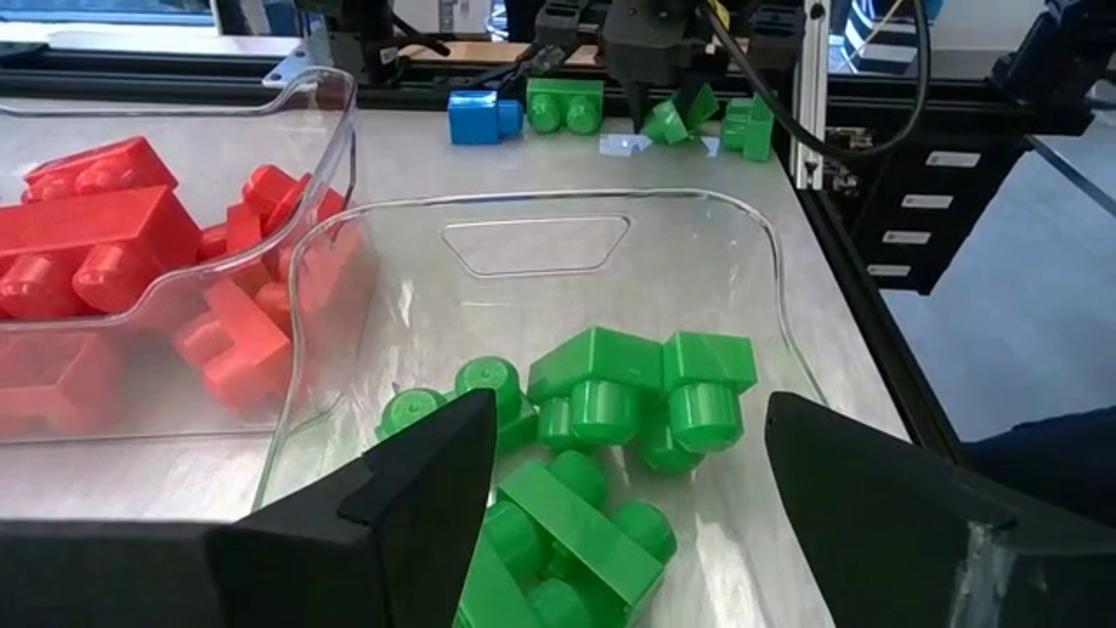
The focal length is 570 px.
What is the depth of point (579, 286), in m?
0.345
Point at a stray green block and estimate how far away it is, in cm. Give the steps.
Location: (707, 358)
Edge pixels: (709, 334), (709, 450)
Size in the image = 450 - 334 = 116 px
Real size: about 4.6 cm
Distance from the camera = focal length * real size / size in the image = 570 * 4.6 / 116 = 22.6 cm
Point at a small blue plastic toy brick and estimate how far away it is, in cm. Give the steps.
Location: (485, 116)
Edge pixels: (449, 117), (522, 117)
Size in the image = 522 - 449 = 73 px
Real size: about 5.9 cm
Distance from the camera = focal length * real size / size in the image = 570 * 5.9 / 73 = 46.1 cm
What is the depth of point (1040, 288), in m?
1.510
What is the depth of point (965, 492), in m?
0.064
